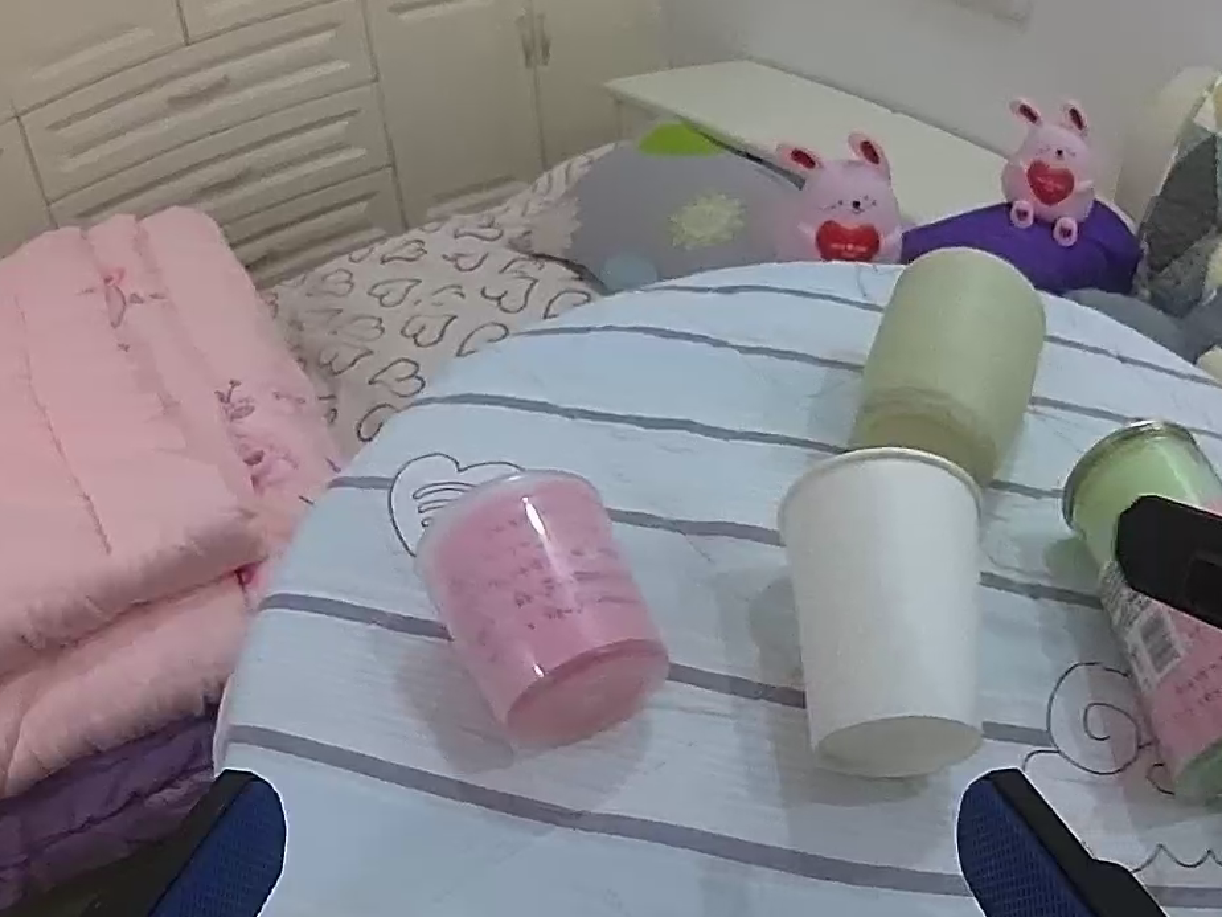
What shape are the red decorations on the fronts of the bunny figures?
They are heart-shaped.

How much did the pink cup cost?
Can't tell from the photo.

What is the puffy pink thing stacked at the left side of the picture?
Folded pink bedding, like a quilt.

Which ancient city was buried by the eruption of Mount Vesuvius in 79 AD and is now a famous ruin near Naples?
Pompeii was buried by the eruption of Mount Vesuvius.

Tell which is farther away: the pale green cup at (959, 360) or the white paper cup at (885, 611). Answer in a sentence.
As for the pale green cup at (959, 360) and the white paper cup at (885, 611), the farther away is the pale green cup.

